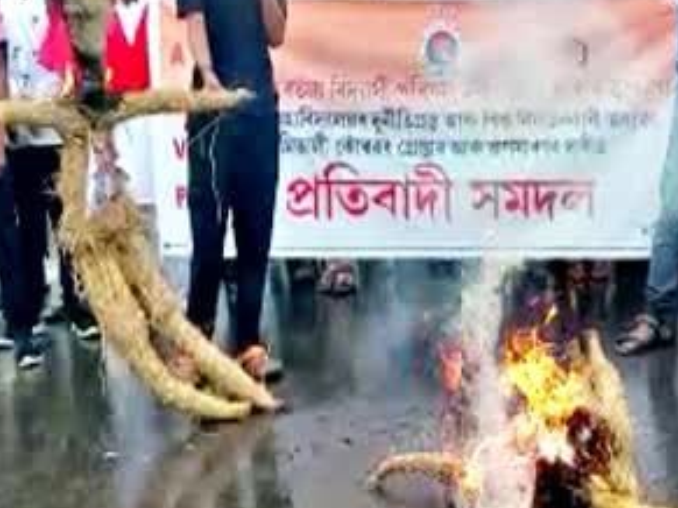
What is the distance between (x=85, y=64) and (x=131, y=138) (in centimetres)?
274

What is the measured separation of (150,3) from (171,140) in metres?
0.85

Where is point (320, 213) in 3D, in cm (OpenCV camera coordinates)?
(-9, -22, 757)

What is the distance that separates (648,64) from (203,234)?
2.60m

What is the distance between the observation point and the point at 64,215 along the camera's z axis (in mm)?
5566

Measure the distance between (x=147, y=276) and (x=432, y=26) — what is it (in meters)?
2.48

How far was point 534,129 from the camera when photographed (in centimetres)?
732

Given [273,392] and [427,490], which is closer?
[427,490]

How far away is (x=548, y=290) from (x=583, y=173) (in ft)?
2.19

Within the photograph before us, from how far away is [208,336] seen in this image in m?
6.14

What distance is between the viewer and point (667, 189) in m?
6.28

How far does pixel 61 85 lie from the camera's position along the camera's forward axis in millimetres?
6034

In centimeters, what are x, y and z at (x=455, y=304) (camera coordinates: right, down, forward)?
(63, 27, 752)

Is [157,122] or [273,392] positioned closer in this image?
[273,392]

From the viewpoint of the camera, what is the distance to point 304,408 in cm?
568

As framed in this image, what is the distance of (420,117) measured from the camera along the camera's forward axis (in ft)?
24.4

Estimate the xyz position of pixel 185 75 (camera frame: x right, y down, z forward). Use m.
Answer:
(-0.86, -1.01, 8.08)

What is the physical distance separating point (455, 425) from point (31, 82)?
2942 millimetres

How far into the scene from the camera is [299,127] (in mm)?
7577

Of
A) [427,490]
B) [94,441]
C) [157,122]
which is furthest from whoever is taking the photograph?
[157,122]

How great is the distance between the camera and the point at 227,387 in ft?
18.6

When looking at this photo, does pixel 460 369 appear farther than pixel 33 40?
No

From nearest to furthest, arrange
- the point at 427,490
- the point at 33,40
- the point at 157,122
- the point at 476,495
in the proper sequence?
the point at 476,495
the point at 427,490
the point at 33,40
the point at 157,122
